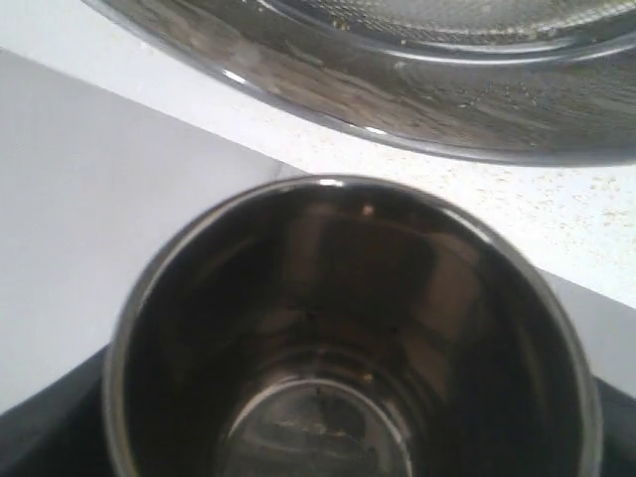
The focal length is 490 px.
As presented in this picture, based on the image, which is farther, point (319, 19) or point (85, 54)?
point (85, 54)

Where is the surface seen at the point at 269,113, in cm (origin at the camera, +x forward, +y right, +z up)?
(37.1, -3.5, 7.8)

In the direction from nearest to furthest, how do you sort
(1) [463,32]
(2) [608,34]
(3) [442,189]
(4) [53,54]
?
(2) [608,34] < (1) [463,32] < (3) [442,189] < (4) [53,54]

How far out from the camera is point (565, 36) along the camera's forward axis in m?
0.169

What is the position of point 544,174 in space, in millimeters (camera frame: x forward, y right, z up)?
(296, 137, 25)

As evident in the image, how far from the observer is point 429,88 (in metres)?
0.190

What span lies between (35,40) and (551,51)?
16.16 inches

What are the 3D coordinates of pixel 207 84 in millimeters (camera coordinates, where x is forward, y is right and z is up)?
(362, -81, 97)

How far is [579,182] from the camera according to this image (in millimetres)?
290

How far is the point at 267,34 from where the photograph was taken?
202 mm

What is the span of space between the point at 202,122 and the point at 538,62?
0.339m

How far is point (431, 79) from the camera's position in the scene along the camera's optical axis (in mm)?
191

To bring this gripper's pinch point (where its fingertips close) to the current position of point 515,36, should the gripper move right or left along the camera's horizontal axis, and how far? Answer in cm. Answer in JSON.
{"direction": "right", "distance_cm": 6.9}

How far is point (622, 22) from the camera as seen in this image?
157mm

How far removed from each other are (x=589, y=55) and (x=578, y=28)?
1.1 cm

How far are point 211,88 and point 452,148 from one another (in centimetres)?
23.7

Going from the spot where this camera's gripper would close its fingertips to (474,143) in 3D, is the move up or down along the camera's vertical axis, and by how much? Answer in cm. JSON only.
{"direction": "up", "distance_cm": 5.8}

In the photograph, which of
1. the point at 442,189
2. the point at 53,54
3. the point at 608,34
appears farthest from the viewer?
the point at 53,54

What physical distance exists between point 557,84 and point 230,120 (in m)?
0.304

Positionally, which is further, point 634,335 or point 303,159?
point 634,335

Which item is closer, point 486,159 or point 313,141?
point 486,159

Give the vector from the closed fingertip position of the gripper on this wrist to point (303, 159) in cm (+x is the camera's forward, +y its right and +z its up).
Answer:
(32.8, -1.4, 8.4)

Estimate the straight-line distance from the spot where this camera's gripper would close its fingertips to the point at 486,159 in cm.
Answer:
9.7

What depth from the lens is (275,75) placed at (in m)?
0.204

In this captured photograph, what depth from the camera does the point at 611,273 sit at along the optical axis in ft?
1.397

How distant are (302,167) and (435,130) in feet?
0.956

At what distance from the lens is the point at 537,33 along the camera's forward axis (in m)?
0.172
